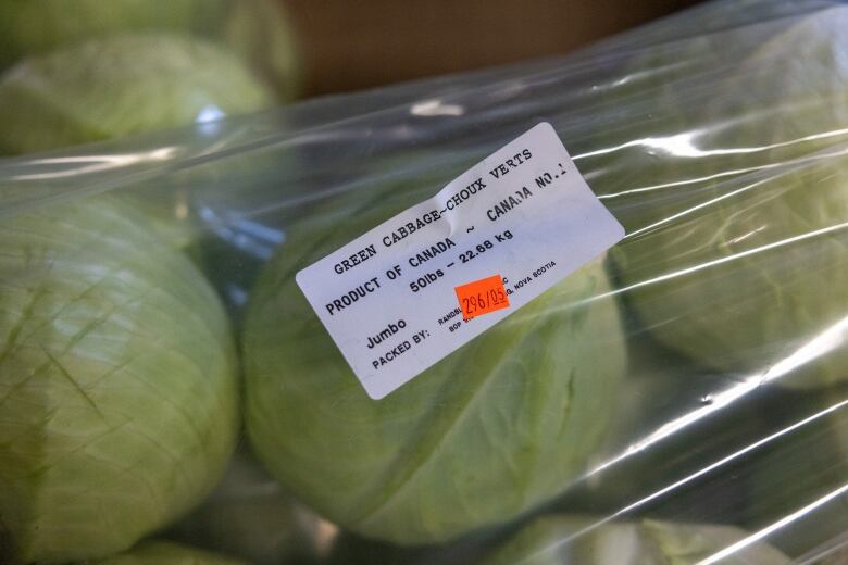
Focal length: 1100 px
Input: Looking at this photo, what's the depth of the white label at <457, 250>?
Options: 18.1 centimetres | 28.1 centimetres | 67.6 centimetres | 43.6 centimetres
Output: 43.6 centimetres
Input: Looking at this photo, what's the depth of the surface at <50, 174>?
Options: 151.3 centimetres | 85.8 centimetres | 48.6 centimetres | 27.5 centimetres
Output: 48.6 centimetres
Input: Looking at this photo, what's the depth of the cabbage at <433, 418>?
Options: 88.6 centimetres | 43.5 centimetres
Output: 43.5 centimetres
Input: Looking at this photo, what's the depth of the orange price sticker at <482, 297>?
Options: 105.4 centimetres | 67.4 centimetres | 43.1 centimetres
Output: 43.1 centimetres
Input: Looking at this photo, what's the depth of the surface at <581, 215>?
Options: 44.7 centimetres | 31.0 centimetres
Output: 44.7 centimetres
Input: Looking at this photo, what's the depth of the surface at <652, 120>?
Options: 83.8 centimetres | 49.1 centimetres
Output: 49.1 centimetres
